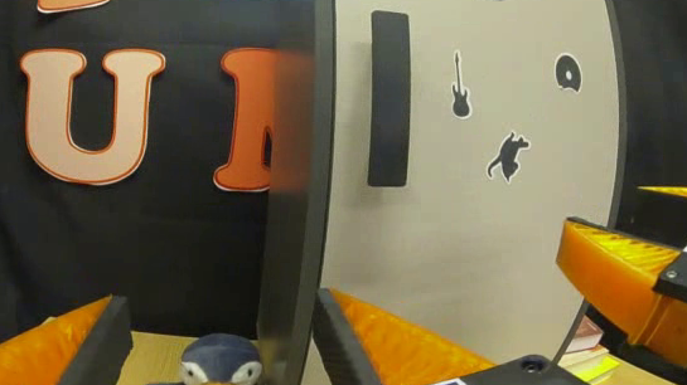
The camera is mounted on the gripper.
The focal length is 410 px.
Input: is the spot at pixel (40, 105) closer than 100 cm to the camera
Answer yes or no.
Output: Yes.
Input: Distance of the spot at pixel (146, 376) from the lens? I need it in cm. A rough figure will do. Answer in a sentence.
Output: The camera is separated from the spot at pixel (146, 376) by 59 cm.
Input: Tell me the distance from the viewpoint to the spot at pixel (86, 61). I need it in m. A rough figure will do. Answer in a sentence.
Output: Relative to the camera, the spot at pixel (86, 61) sits at a depth of 0.62 m.
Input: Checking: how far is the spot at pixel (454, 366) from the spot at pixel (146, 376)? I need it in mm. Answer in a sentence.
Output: The spot at pixel (454, 366) and the spot at pixel (146, 376) are 686 mm apart.
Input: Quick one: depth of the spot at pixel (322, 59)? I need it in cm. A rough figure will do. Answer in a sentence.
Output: The camera sees the spot at pixel (322, 59) at a depth of 30 cm.
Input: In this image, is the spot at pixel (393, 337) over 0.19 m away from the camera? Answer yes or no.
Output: No.
